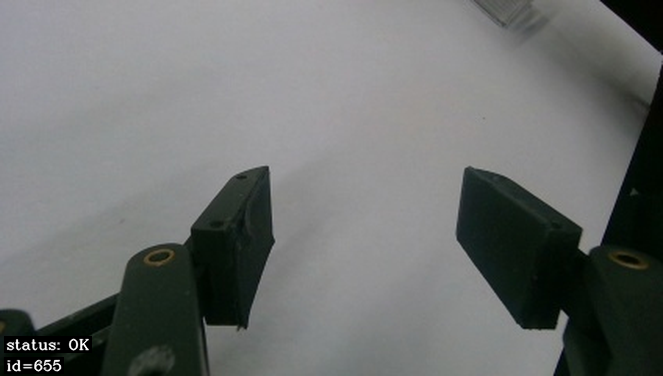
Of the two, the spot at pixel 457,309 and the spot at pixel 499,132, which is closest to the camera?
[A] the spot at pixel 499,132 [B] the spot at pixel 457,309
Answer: B
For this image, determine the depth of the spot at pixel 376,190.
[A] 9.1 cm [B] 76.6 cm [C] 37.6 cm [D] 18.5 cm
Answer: D
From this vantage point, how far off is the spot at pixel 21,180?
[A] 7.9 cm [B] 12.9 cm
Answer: B
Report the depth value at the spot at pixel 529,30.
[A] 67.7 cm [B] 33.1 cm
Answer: B
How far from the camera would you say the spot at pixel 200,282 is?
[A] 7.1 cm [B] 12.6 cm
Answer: A
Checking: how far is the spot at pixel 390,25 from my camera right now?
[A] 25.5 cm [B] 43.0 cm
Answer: A
